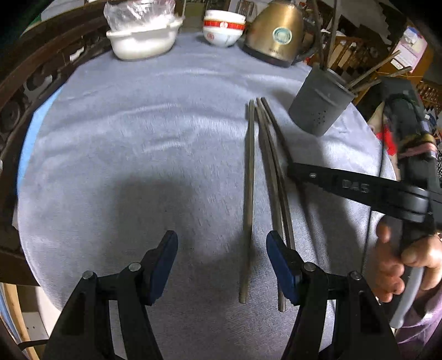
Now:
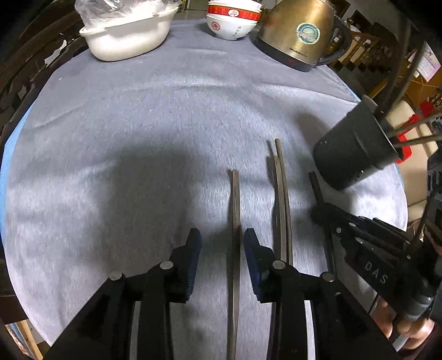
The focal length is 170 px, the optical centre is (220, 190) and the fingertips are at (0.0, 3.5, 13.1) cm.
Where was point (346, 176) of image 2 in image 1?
[315, 119]
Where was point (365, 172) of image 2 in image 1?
[329, 112]
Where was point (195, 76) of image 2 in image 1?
[196, 69]
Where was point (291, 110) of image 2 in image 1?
[270, 89]
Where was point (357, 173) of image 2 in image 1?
[322, 114]
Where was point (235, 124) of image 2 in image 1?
[226, 94]
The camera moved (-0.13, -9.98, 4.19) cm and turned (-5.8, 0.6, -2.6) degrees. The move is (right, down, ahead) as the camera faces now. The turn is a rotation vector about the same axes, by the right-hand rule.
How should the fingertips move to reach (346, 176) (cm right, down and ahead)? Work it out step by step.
Same point in image 1: (315, 119)
Lens distortion: too large to triangulate
Estimated depth ≈ 15.5 cm
Right of the camera ≈ 14.5 cm
Down from the camera ≈ -1.6 cm
Offset = (right, down, depth) - fingertips = (14.5, -1.6, 15.5) - (0.0, 3.5, 13.1) = (14.5, -5.1, 2.4) cm
Is that point where the fingertips would close? no
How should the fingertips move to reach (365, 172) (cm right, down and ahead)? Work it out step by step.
Same point in image 1: (329, 112)
Lens distortion: too large to triangulate
Estimated depth ≈ 13.4 cm
Right of the camera ≈ 15.9 cm
Down from the camera ≈ -1.9 cm
Offset = (right, down, depth) - fingertips = (15.9, -1.9, 13.4) - (0.0, 3.5, 13.1) = (15.9, -5.4, 0.3) cm
Is that point where the fingertips would close? no
